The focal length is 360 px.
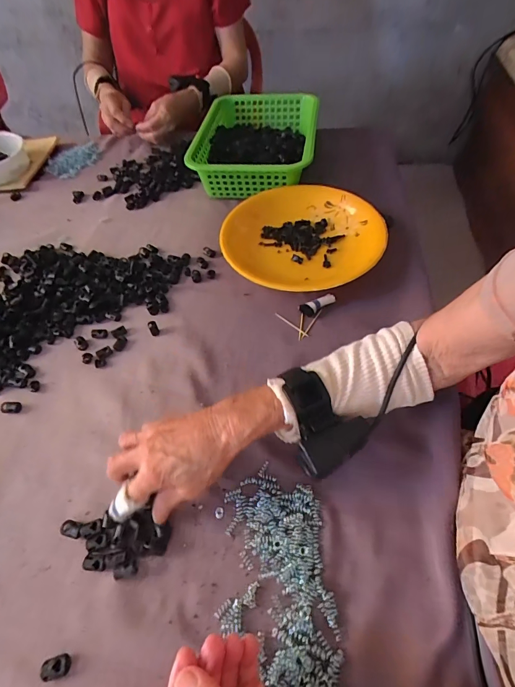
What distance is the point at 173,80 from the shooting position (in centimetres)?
81.9

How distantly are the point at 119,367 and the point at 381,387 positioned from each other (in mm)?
323

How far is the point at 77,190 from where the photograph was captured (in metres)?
0.734

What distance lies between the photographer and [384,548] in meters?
0.328

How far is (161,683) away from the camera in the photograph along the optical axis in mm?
281

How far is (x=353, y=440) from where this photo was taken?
33.5 centimetres

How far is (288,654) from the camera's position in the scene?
11.19 inches

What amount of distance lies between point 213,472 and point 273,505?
0.264ft

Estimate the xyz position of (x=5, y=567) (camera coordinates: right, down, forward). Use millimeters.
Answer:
(-237, 211, 339)

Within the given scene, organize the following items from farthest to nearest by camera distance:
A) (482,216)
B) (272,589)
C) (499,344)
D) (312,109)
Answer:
(482,216) > (312,109) > (272,589) > (499,344)

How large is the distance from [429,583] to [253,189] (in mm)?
612

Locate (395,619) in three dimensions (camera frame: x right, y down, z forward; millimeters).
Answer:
(113, 226, 296)

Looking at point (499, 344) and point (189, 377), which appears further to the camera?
point (189, 377)

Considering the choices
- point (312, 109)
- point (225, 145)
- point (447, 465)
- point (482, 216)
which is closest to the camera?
point (447, 465)

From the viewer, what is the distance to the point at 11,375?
1.511ft

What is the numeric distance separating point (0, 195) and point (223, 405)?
735mm

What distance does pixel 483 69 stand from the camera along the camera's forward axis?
4.473 ft

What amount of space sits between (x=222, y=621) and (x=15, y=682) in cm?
17.2

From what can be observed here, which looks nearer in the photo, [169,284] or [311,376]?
[311,376]

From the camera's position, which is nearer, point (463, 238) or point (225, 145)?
point (225, 145)

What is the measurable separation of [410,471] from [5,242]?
73.9 cm

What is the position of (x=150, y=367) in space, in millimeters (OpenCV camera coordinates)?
(-136, 31, 460)

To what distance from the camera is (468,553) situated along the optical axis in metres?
0.287
